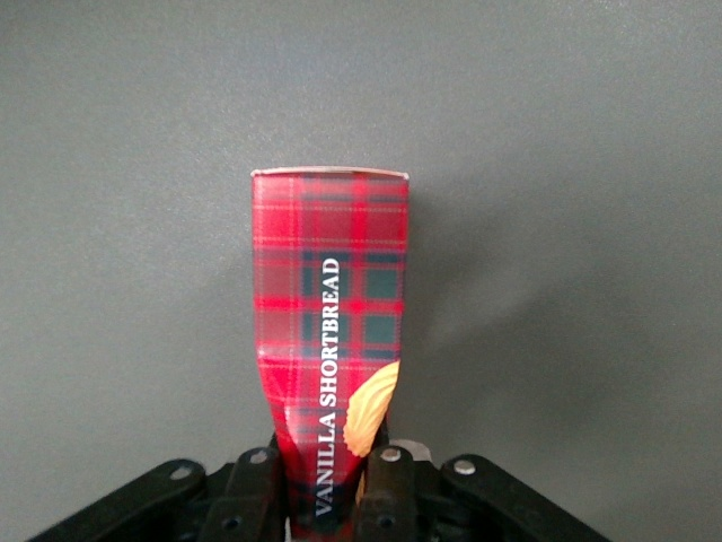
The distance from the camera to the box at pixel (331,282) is 11.4 cm.
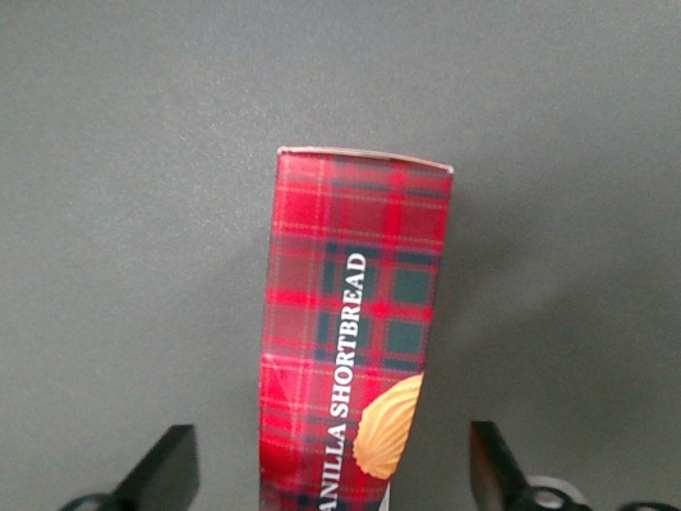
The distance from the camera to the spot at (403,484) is 22.6 cm.
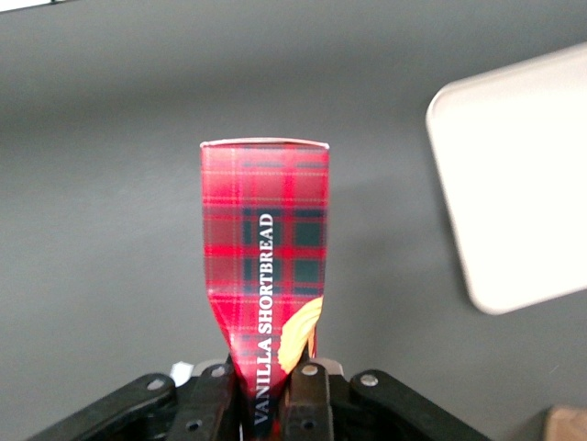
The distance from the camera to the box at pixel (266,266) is 11.5 cm.
